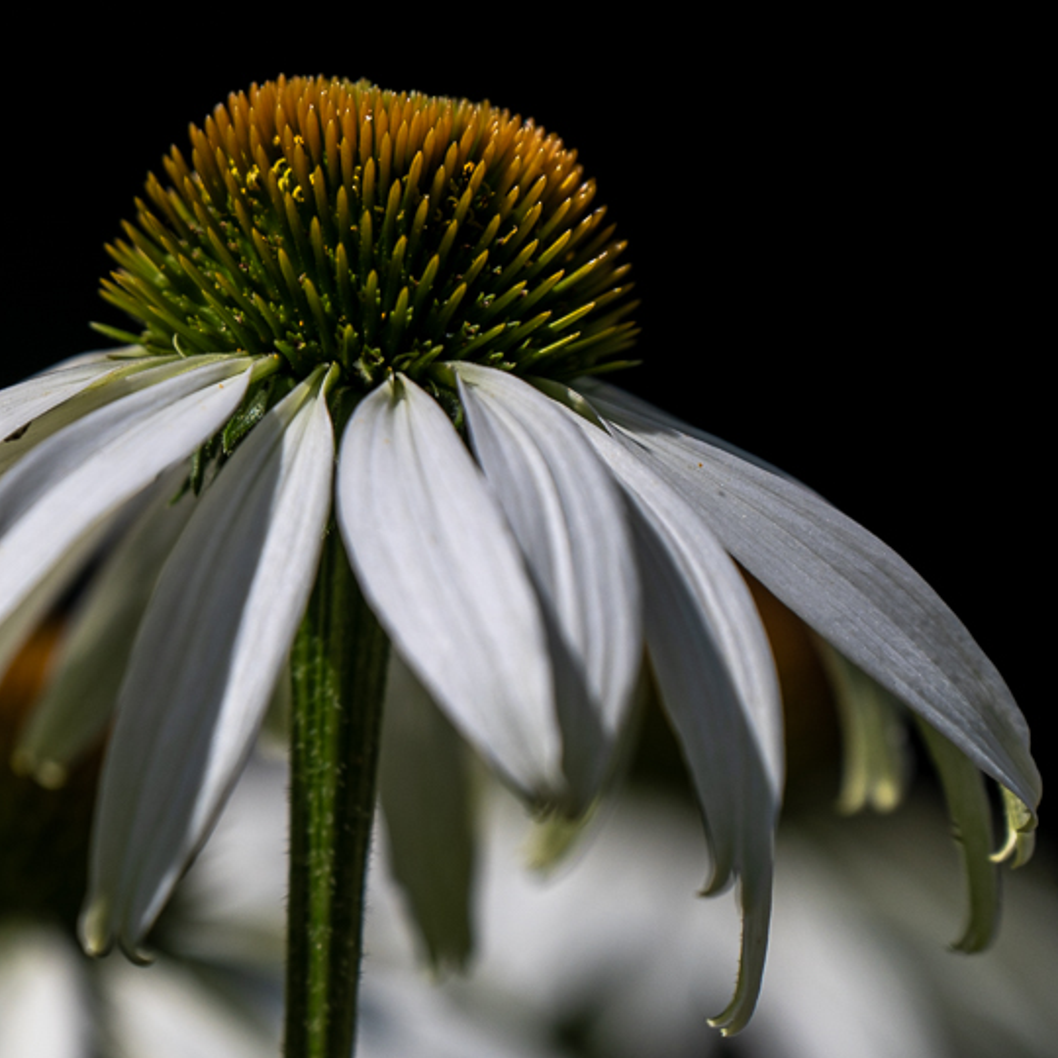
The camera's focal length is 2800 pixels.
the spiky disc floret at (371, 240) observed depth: 16.2 centimeters
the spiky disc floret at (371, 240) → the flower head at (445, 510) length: 2.9 centimeters
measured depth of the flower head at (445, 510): 13.9 centimeters
